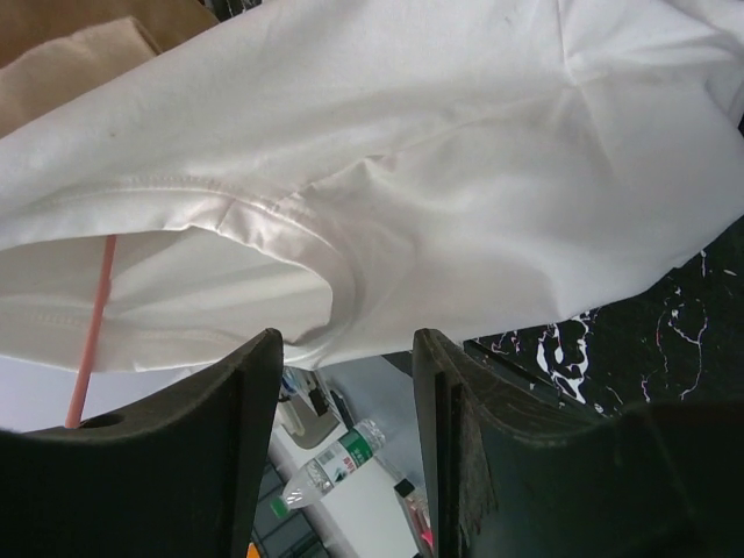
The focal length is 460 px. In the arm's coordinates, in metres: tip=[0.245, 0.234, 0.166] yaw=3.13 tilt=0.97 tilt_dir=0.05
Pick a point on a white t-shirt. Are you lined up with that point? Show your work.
White t-shirt: pixel (347, 174)
Going straight down, the gripper lands at: (509, 239)
Offset right in the image ≈ -0.054 m
Offset up in the image ≈ 0.011 m
Image right, in the arm's axes = (cos(yaw), sin(yaw)) = (cos(3.13), sin(3.13)) = (-1.000, 0.012)
Image up, in the arm's axes = (-sin(yaw), cos(yaw)) = (-0.012, -1.000)
Move = offset right × image right + offset up × image up = -0.054 × (-1.000, 0.012) + 0.011 × (-0.012, -1.000) = (0.054, -0.012) m
New position = tip + move = (0.245, 0.234) + (0.054, -0.012) = (0.299, 0.222) m
Length of the move = √(0.054² + (-0.012)²) = 0.055 m
Lined up (within 0.02 m)? 0.055 ≥ 0.02, so no
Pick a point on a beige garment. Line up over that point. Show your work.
Beige garment: pixel (29, 22)
Going straight down, the gripper lands at: (509, 239)
Offset right in the image ≈ -0.183 m
Offset up in the image ≈ 0.038 m
Image right, in the arm's axes = (cos(yaw), sin(yaw)) = (cos(3.13), sin(3.13)) = (-1.000, 0.012)
Image up, in the arm's axes = (-sin(yaw), cos(yaw)) = (-0.012, -1.000)
Move = offset right × image right + offset up × image up = -0.183 × (-1.000, 0.012) + 0.038 × (-0.012, -1.000) = (0.183, -0.040) m
New position = tip + move = (0.245, 0.234) + (0.183, -0.040) = (0.428, 0.194) m
Length of the move = √(0.183² + (-0.040)²) = 0.187 m
Lined up to begin with (within 0.02 m)? 0.187 ≥ 0.02, so no
